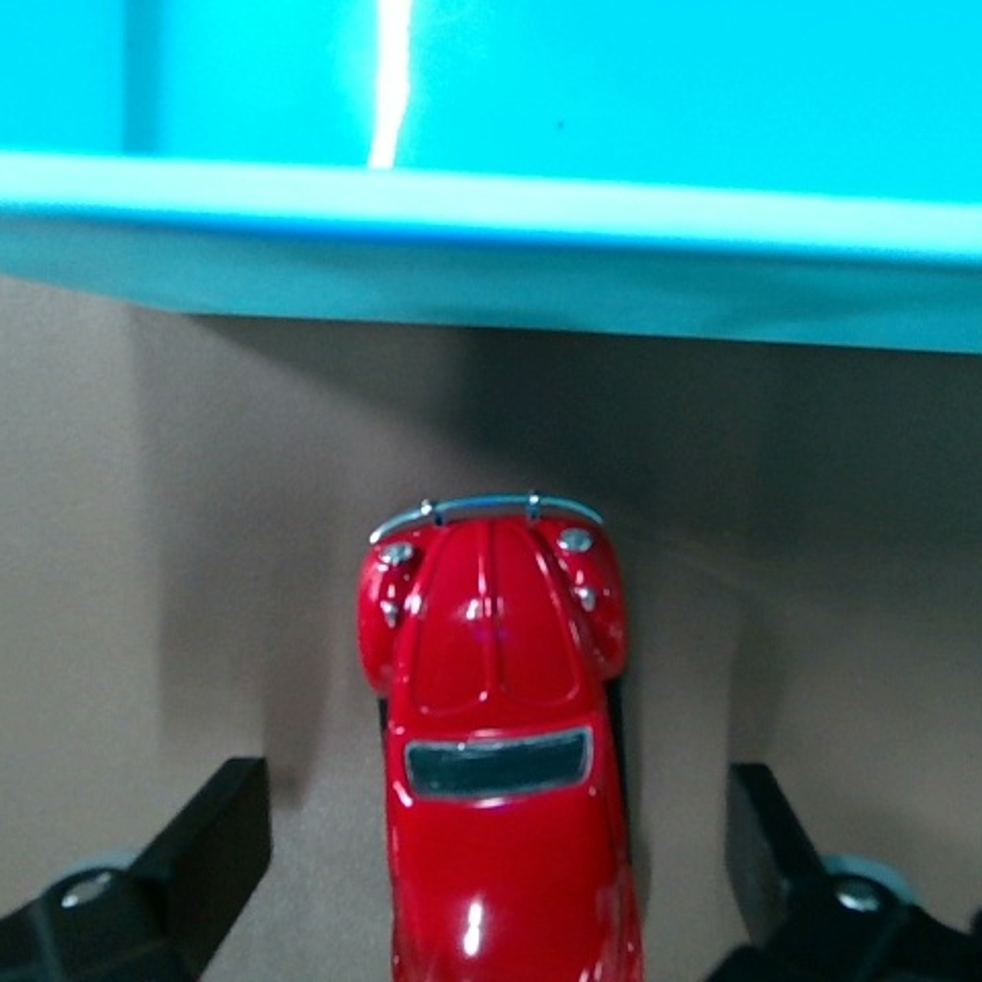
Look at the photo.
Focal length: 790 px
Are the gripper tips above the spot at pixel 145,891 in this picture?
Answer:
Yes.
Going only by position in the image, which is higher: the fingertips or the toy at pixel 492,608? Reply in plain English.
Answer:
In the image, the toy at pixel 492,608 appears higher than the fingertips.
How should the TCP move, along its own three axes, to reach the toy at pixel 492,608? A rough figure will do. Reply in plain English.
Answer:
0 centimeters left, 4 centimeters up and 3 centimeters back.
